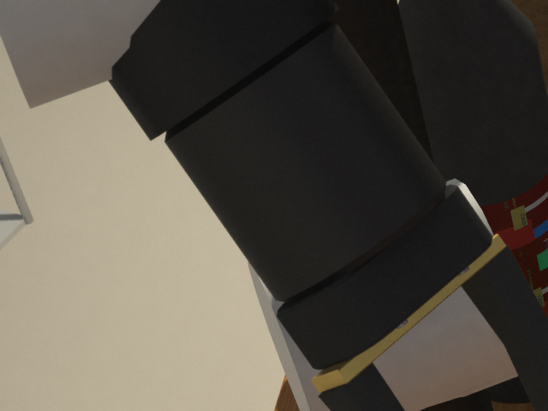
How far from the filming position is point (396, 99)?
917 millimetres

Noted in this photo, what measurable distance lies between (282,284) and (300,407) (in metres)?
0.36

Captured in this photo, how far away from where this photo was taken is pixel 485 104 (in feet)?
3.55

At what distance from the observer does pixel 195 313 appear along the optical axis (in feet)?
8.11

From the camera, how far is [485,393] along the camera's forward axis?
3.498 feet

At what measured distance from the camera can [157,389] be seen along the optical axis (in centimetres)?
238.1

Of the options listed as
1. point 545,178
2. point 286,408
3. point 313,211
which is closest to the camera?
point 313,211

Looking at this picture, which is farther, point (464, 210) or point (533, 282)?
point (533, 282)

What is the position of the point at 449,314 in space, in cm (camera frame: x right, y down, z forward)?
(8.6, 5.3, 98.7)

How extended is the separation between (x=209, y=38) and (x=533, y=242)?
504 mm

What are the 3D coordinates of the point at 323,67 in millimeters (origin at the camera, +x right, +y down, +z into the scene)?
(17, -47, 690)

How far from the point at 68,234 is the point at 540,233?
5.156ft

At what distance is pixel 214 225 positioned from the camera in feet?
8.53

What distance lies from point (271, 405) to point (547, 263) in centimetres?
118.0

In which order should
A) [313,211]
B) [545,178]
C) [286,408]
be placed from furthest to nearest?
[286,408] → [545,178] → [313,211]

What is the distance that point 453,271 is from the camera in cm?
71.1

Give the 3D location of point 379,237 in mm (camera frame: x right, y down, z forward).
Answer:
(36, 11, 687)

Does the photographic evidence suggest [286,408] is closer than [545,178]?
No

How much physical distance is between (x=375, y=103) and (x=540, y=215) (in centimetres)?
45.6

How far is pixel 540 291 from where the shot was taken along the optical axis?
1167 mm

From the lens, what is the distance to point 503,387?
3.977ft

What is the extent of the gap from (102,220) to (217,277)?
0.23 meters

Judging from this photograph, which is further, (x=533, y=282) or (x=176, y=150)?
(x=533, y=282)
